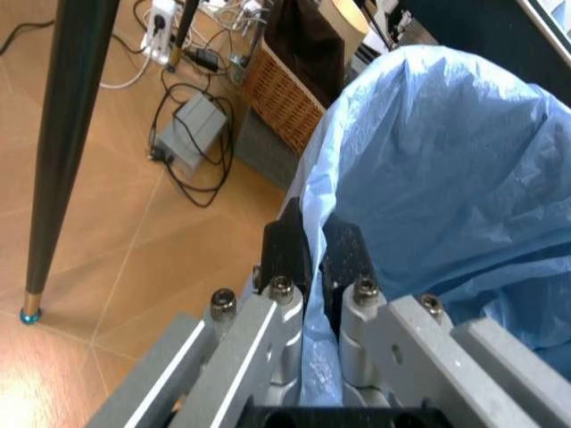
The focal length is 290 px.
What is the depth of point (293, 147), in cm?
113.1
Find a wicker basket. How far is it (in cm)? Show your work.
Location: (274, 91)
Edges: (260, 114), (299, 79)
Span in the image = sqrt((299 - 260)^2 + (114 - 79)^2) = 52 px
True span: about 18.1 cm
Depth = focal length * true span / span in the image = 290 * 18.1 / 52 = 100.9 cm
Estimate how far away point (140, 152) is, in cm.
91.1
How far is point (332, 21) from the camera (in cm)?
129.6
